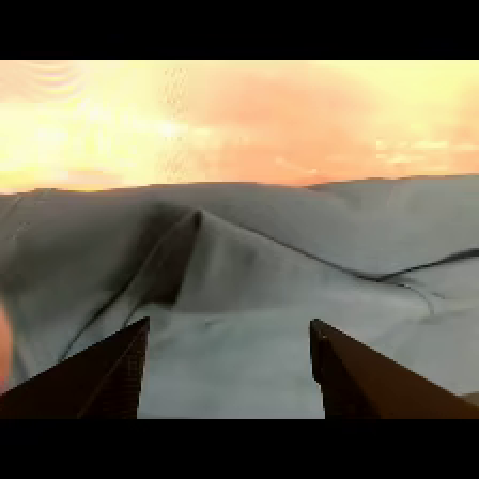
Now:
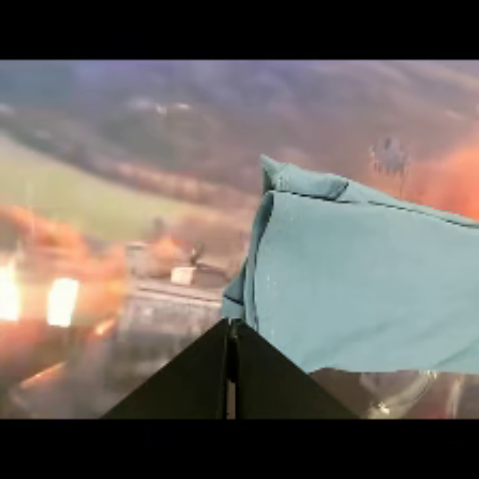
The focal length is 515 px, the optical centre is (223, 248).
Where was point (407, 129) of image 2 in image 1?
out of view
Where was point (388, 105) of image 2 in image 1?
out of view
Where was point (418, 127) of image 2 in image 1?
out of view
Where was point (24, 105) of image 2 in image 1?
out of view
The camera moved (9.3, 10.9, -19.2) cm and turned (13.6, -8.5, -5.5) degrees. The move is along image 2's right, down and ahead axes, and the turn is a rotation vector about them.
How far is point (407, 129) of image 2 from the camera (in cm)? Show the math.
In image 1: out of view, so can't triangulate
Depth by eye ≈ 51.3 cm
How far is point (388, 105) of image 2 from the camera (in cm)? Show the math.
In image 1: out of view, so can't triangulate
Depth by eye ≈ 50.4 cm
